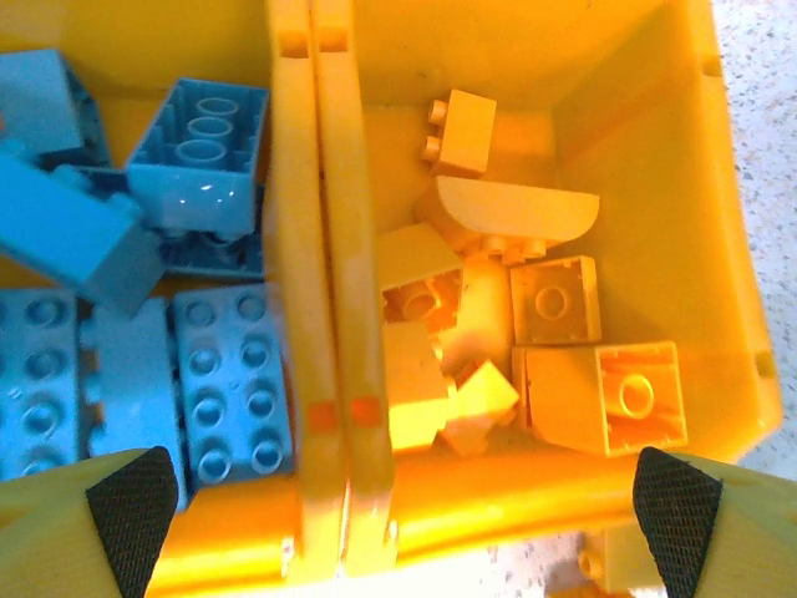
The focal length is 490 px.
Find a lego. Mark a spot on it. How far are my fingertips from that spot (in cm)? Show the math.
Where the fingertips would meet: at (405, 476), depth ≈ 9.3 cm
Lego: at (554, 293), depth ≈ 18.7 cm
Ahead = object depth - fingertip depth = 18.7 - 9.3 = 9.4 cm
Right of the fingertips ≈ 5.9 cm
Down from the fingertips ≈ -3.6 cm
Distance = √(ahead² + right² + down²) = √(9.4² + 5.9² + (-3.6)²) = 11.7 cm
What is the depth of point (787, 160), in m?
0.24
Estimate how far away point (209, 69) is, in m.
0.16
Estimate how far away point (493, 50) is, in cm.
16.6
